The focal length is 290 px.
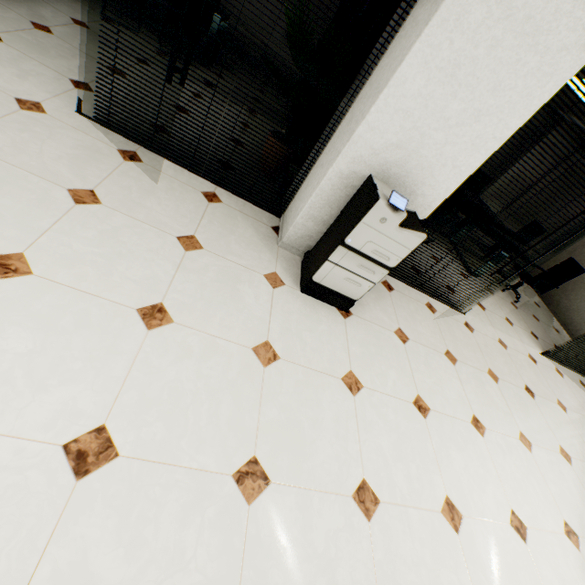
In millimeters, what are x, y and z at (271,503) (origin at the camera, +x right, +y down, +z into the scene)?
(-108, 1063, 1476)

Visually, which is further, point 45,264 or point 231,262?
point 231,262

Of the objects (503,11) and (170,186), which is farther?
(170,186)

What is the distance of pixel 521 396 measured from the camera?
142 inches

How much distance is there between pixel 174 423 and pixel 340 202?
6.80ft

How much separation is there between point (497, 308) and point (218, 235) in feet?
16.9

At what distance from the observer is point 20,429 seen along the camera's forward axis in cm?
118

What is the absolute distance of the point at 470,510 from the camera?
210 centimetres

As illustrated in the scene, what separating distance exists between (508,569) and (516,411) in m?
1.82

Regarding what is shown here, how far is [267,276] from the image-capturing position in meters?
2.53

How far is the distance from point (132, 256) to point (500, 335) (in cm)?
504

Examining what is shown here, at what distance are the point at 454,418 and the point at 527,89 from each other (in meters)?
2.60

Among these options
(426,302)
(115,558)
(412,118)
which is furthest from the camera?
(426,302)

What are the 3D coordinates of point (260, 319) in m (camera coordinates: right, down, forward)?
(-0.24, 0.20, 2.19)

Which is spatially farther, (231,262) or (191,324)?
(231,262)

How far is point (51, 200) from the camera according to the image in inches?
74.6

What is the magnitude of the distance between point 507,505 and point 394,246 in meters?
2.25

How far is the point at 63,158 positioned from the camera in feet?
7.10

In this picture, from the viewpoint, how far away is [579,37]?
68.8 inches

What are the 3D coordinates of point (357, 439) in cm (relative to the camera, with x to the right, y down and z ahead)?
(44, 99, 198)

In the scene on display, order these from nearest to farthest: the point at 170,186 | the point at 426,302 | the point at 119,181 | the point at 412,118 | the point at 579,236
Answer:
1. the point at 412,118
2. the point at 119,181
3. the point at 170,186
4. the point at 426,302
5. the point at 579,236

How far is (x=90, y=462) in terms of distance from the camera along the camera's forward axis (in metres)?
1.22

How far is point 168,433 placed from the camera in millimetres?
1432
